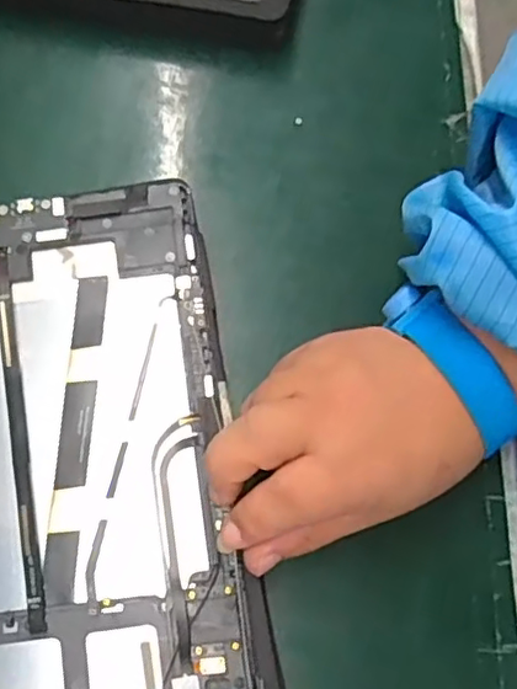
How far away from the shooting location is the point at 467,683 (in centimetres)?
29.4

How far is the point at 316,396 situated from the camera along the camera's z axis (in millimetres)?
264

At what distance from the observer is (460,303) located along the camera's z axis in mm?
269

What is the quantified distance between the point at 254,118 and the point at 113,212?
97mm

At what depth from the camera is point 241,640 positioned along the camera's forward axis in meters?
0.270

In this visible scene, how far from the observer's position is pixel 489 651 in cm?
29.8

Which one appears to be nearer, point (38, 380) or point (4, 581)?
point (4, 581)

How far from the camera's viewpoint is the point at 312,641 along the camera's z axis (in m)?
0.299

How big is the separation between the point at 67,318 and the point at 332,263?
0.429 feet

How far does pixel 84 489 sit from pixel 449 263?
16.7 cm

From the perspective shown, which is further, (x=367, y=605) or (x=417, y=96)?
(x=417, y=96)

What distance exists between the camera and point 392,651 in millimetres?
298

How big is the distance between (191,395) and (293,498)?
0.069m

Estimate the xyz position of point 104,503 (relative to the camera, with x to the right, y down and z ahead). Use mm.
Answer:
(-65, 67, 284)

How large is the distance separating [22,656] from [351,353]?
0.176m

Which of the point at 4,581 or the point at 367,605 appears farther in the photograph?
the point at 367,605

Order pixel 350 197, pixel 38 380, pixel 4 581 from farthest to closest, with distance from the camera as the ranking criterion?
pixel 350 197
pixel 38 380
pixel 4 581

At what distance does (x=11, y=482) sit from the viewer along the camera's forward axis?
0.934 ft

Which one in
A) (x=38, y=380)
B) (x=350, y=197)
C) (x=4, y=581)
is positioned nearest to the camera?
(x=4, y=581)

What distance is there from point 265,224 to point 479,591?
0.197 meters

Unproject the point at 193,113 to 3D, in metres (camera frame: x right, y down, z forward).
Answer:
(-0.034, -0.114, 0.372)

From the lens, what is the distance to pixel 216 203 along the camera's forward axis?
1.180 ft

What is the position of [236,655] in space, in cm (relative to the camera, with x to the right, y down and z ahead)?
(-0.9, 12.4, 26.8)
